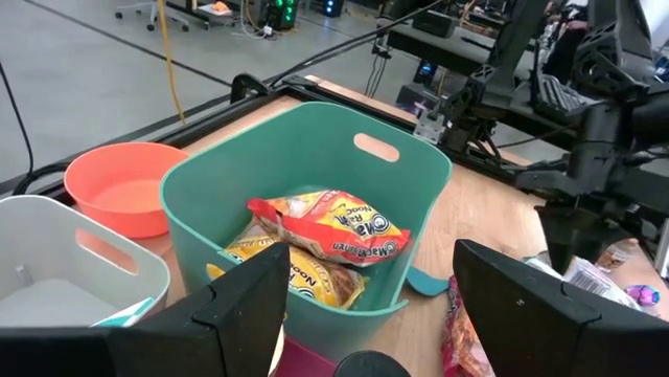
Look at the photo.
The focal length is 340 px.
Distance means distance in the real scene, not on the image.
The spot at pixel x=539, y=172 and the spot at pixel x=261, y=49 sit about 3.79 m from each other.
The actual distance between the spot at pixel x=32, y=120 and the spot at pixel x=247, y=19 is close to 2.93 m.
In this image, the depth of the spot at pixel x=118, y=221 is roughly 0.30 m.
